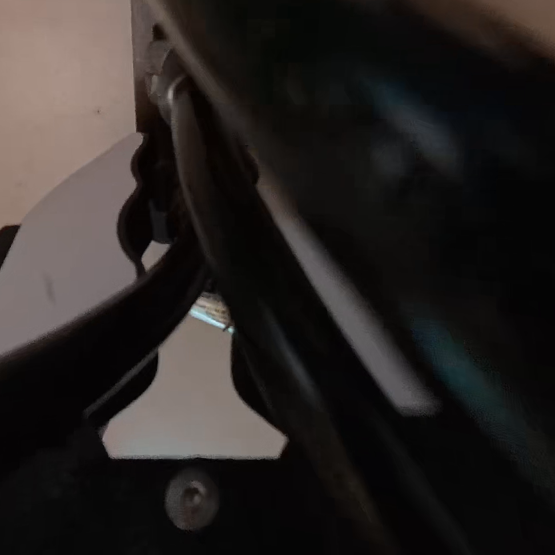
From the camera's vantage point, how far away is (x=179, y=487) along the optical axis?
55mm

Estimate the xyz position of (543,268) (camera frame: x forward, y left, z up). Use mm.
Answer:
(30, -15, 1)

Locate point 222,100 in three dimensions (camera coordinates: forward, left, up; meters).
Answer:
(0.037, 0.005, 0.015)

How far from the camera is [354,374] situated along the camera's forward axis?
0.049 meters

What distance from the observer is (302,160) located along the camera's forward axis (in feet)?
0.108

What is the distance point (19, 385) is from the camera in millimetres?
63

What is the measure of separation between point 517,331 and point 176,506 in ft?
0.131

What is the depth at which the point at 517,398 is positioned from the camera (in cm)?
3.4

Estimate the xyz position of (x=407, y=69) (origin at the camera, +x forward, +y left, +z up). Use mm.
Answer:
(28, -8, 13)

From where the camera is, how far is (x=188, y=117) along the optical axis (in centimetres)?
8.1

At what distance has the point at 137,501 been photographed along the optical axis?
53 millimetres

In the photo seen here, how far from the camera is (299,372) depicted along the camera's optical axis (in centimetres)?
7.0

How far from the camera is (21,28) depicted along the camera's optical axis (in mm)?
125
